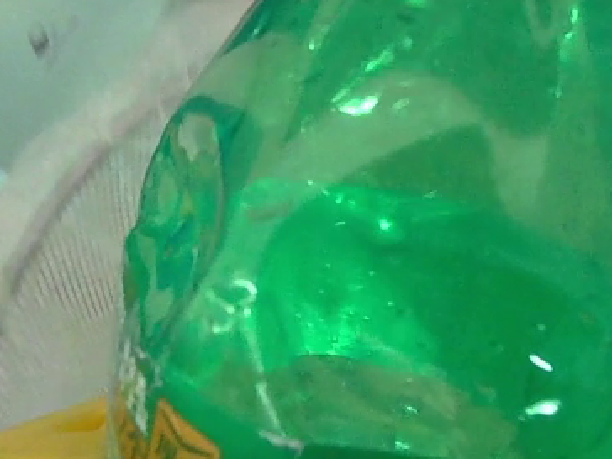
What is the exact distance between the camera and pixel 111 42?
22.10 inches

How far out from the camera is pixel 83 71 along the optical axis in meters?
0.559

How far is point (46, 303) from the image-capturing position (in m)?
0.259

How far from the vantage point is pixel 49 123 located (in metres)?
0.547

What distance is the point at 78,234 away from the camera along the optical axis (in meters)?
0.270

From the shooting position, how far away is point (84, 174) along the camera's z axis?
10.40 inches

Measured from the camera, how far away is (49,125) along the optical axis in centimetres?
54.6

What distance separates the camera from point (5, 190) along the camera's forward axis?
10.34 inches

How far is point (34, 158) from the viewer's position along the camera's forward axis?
0.867 ft
